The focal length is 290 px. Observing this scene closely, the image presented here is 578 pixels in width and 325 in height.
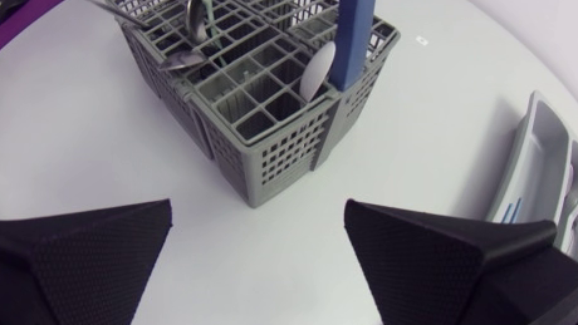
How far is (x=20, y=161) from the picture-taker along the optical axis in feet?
0.778

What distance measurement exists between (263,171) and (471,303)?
14.8cm

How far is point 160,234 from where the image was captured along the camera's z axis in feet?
0.294

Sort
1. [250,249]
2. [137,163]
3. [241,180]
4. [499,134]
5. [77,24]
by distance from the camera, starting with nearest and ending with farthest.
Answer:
[241,180] → [250,249] → [137,163] → [499,134] → [77,24]

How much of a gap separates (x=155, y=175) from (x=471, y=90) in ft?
1.332

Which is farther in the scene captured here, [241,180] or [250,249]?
[250,249]

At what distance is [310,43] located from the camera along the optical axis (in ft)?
0.551

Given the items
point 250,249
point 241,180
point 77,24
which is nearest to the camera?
point 241,180

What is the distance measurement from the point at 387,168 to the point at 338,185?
54 mm

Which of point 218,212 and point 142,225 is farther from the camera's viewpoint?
point 218,212

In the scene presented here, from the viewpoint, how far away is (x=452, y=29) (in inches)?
15.38

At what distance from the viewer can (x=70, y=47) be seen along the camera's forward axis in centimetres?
32.1

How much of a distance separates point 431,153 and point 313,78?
8.13 inches

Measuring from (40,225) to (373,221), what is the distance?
91 millimetres

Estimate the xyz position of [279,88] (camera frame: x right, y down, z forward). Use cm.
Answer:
(-0.5, -4.1, 15.6)

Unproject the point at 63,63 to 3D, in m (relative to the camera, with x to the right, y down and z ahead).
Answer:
(-0.331, -0.140, 0.306)

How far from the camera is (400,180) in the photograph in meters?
0.267

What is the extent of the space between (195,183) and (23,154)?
0.244 meters

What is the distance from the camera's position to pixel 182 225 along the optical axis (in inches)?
9.20

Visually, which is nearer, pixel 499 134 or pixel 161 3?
pixel 161 3

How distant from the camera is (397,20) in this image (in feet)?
1.246

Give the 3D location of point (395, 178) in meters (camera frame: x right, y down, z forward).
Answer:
(0.104, 0.017, 0.268)

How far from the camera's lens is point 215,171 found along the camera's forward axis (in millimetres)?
257
